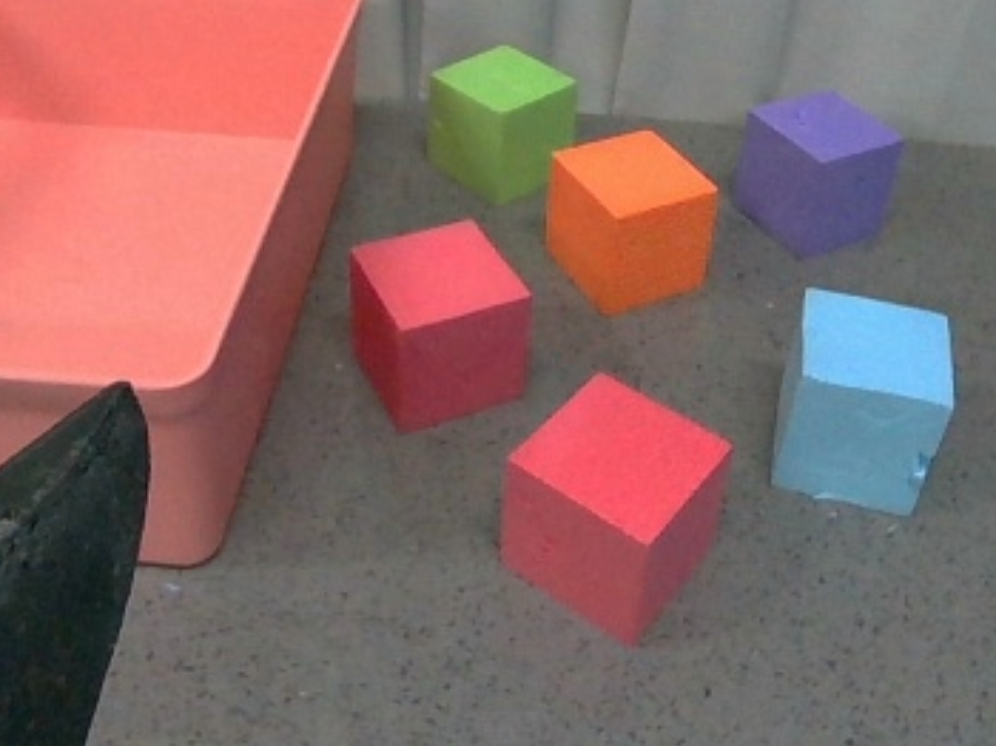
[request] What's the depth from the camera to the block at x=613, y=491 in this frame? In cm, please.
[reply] 39.2 centimeters
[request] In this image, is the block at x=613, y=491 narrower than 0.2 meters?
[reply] yes
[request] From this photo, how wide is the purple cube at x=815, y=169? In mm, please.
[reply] 80 millimeters
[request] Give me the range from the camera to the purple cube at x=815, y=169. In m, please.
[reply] 0.585 meters
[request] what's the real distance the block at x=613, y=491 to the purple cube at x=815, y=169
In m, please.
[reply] 0.257 meters
